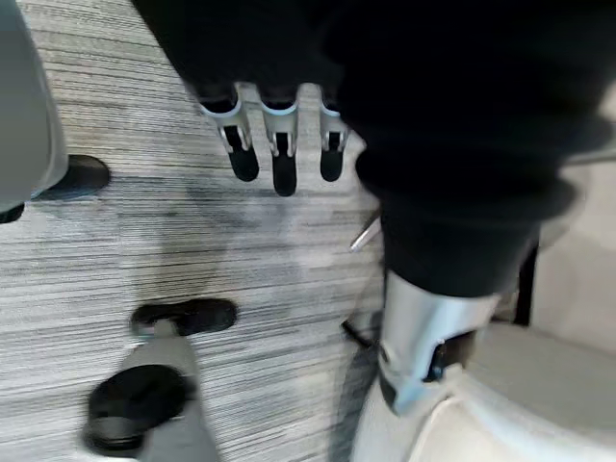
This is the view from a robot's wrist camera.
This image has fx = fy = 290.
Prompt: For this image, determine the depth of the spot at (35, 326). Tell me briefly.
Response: The distance between the lens and the spot at (35, 326) is 0.479 m.

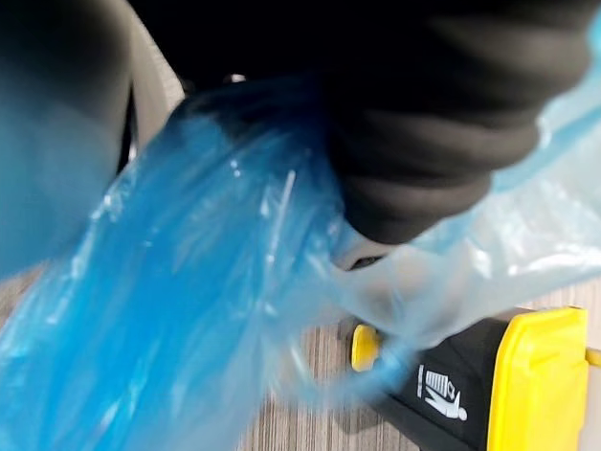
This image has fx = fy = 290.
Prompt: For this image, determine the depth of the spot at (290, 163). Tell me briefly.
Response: The distance between the lens and the spot at (290, 163) is 0.079 m.

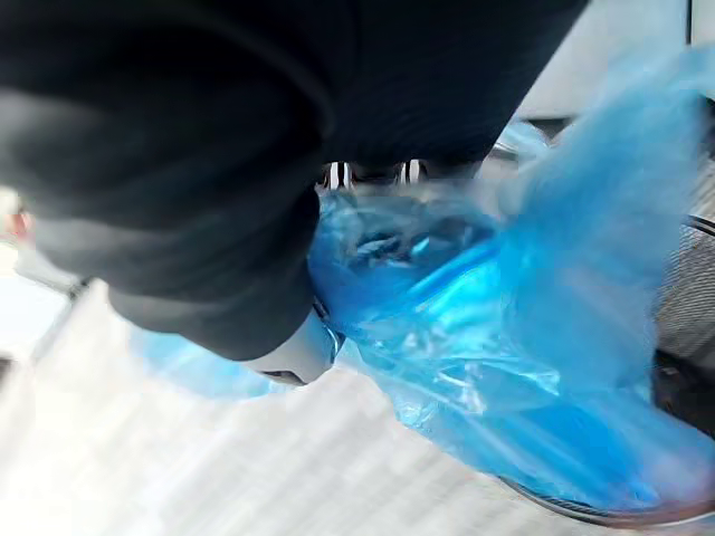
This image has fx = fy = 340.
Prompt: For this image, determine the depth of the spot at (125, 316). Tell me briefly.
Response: The distance between the lens and the spot at (125, 316) is 0.064 m.

